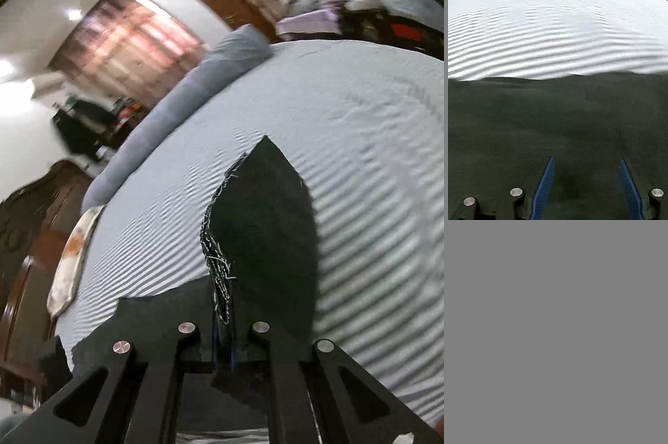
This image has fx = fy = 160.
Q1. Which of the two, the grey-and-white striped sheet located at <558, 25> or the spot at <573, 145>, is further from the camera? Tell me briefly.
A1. The grey-and-white striped sheet located at <558, 25>, I'd say.

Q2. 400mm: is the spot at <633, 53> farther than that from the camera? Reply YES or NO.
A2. NO.

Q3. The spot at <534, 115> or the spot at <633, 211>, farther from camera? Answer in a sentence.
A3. The more distant is the spot at <534, 115>.

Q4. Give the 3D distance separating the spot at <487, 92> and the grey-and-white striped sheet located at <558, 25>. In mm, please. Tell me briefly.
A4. roughly 202mm

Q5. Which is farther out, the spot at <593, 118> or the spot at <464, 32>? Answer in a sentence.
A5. I think the spot at <464, 32>.

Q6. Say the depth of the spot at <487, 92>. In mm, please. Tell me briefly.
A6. Maybe 187mm.

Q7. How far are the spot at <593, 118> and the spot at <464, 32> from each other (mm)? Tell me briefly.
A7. roughly 337mm

